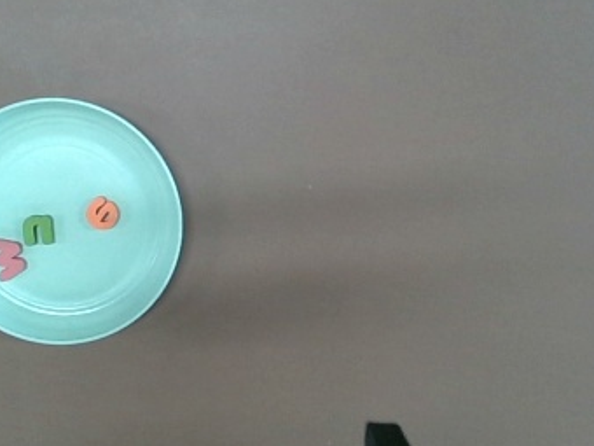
Q1. How far is the blue plate at x=58, y=221 beyond where the jaws currently end, along the gripper axis? Roughly is fine.
A1. Roughly 39 cm.

Q2. Is the blue plate at x=58, y=221 leftward or rightward of the gripper?
A2. Left.

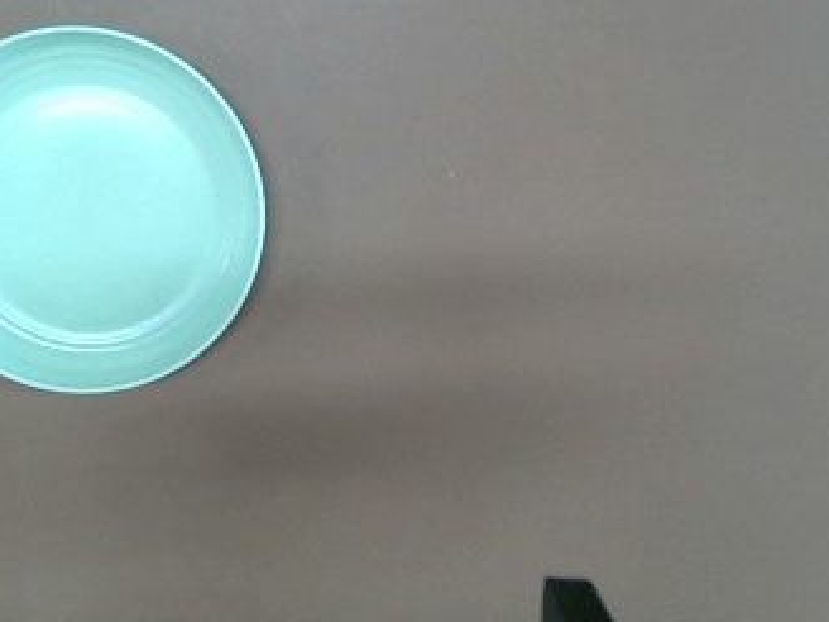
Q3. How far is the blue plate at x=77, y=175 beyond where the jaws currently end, along the gripper axis? Roughly is fine.
A3. Roughly 39 cm.

Q4. Is the blue plate at x=77, y=175 leftward or rightward of the gripper?
A4. Left.

